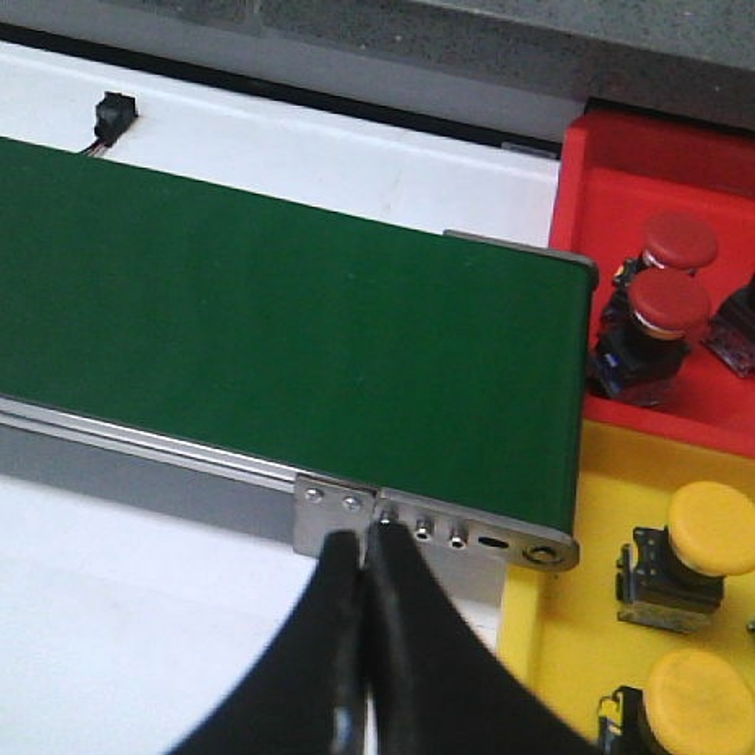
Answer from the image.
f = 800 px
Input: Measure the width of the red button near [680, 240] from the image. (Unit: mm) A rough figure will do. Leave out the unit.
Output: 35
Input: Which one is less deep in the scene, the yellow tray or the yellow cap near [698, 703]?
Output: yellow cap
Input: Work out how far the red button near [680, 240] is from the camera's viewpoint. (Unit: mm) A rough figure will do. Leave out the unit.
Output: 398
